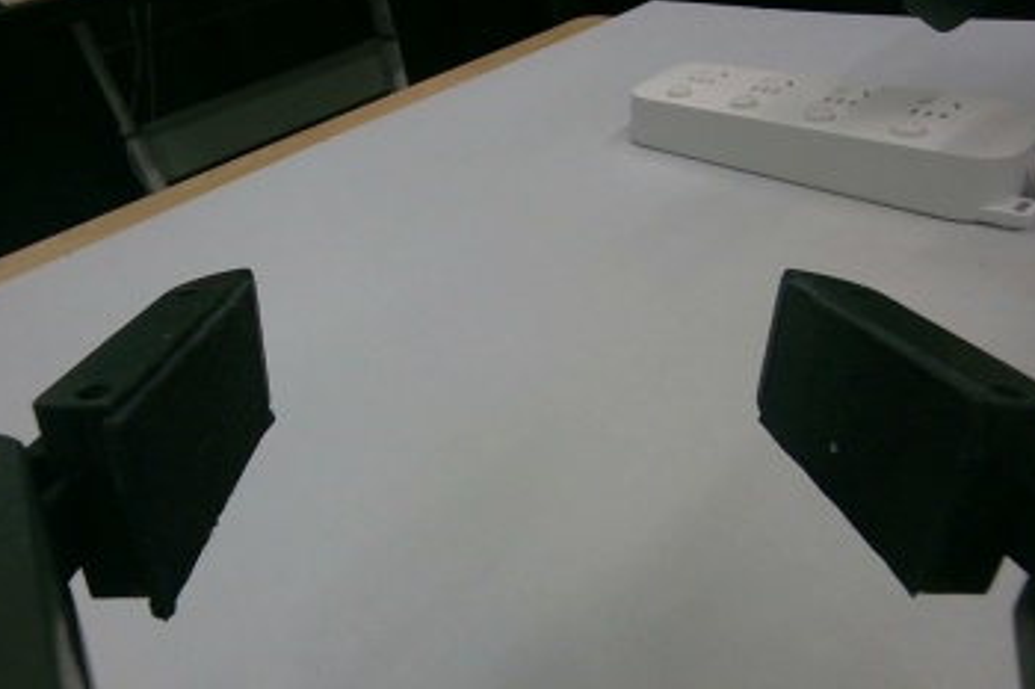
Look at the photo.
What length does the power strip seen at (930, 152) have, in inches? About 7.7 inches, I think.
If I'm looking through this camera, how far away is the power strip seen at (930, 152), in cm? It's 28.7 centimeters away.
